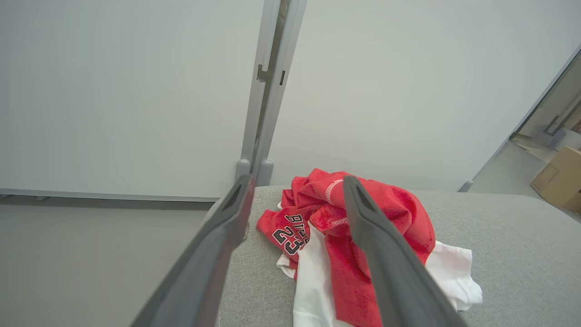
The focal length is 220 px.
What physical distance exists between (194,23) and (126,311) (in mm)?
638

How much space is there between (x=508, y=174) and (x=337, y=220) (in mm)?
2458

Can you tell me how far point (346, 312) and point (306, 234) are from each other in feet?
0.319

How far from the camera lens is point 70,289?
477 millimetres

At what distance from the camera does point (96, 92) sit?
476 mm

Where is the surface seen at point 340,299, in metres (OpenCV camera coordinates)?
(0.047, 0.127, 0.205)

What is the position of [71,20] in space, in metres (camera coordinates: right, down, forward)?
(-0.415, -0.270, 0.397)

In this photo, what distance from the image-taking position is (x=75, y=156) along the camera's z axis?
1.780 ft

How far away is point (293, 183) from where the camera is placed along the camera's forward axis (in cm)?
35.2

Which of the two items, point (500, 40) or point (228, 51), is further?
point (500, 40)

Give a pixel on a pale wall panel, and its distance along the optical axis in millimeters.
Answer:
(135,91), 495 millimeters

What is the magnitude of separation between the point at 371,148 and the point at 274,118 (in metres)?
0.352

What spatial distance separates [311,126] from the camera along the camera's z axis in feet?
2.135

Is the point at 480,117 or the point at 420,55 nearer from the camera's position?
the point at 420,55

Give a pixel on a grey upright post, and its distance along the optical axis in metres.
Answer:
(277, 96), 0.581 metres

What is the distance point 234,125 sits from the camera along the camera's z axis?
59.5 cm

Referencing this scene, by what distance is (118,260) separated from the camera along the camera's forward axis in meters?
0.558

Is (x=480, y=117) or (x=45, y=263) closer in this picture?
(x=45, y=263)

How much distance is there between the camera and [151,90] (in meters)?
0.501
